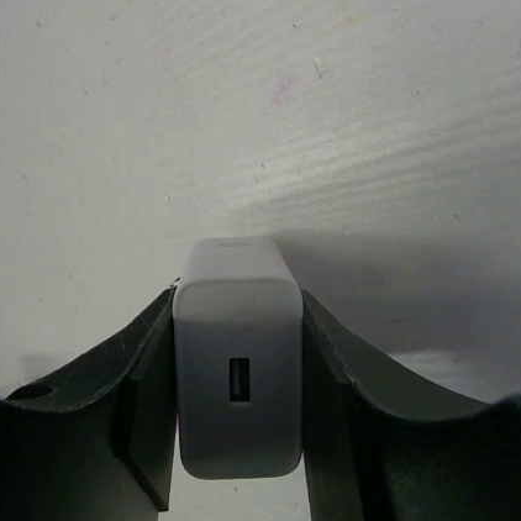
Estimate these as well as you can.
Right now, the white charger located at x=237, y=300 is 0.036m from the gripper tips.
